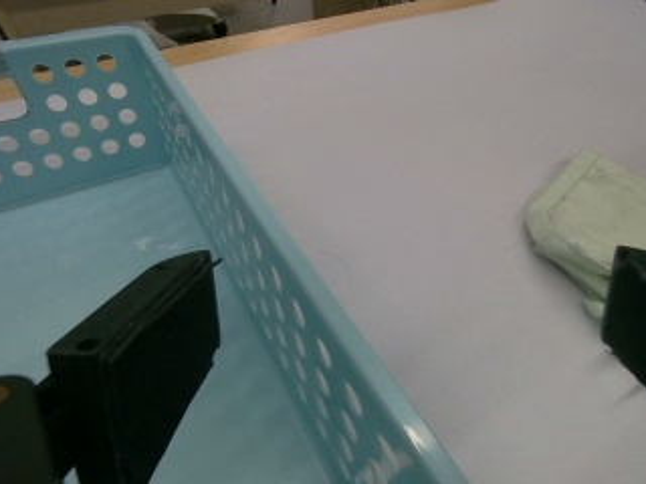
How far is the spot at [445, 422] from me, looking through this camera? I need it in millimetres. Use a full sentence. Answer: The spot at [445, 422] sits 171 millimetres from the camera.
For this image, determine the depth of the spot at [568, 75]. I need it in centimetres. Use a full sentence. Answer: The distance from the camera to the spot at [568, 75] is 37.3 centimetres.
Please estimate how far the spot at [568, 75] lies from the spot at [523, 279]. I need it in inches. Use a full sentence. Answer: The distance from the spot at [568, 75] to the spot at [523, 279] is 10.1 inches.
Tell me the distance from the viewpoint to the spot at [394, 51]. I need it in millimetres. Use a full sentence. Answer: The spot at [394, 51] is at a depth of 411 millimetres.
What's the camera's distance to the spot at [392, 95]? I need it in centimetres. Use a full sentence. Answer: Looking through the camera, the spot at [392, 95] is about 35.3 centimetres away.
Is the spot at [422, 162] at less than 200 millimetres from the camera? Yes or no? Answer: no
